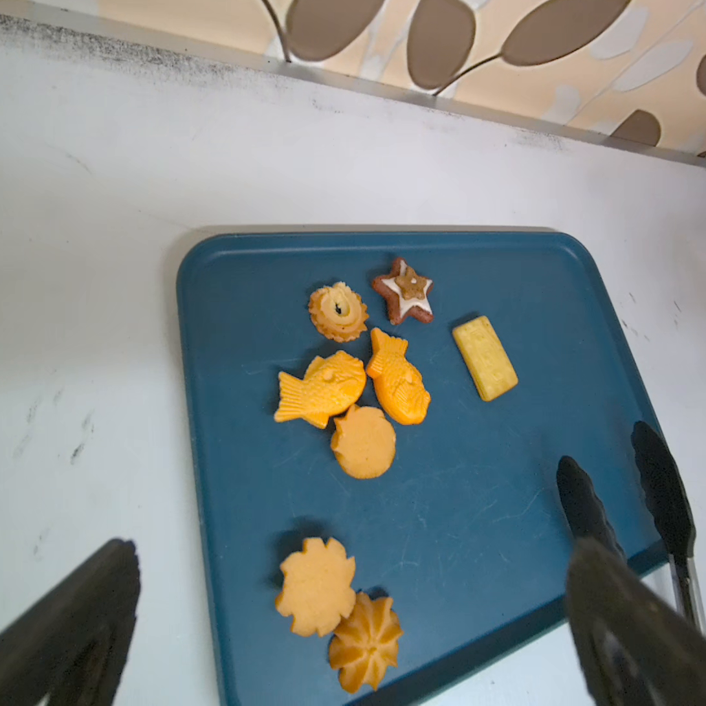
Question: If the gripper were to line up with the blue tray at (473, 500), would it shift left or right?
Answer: right

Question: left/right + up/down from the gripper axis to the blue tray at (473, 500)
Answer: right by 3.2 inches and down by 5.8 inches

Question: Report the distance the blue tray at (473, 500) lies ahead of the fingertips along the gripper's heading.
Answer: 5.7 inches

